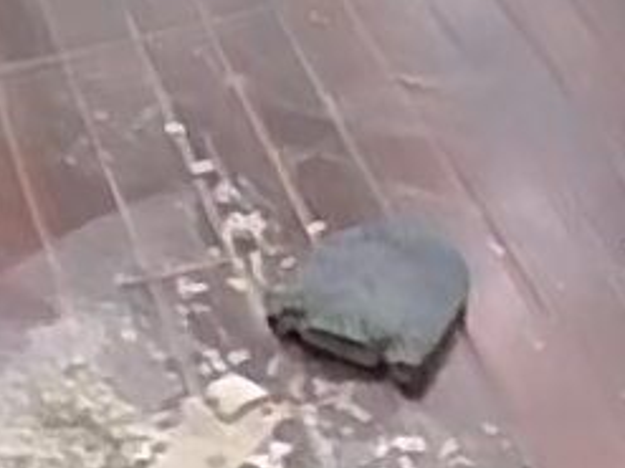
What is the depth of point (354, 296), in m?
0.66
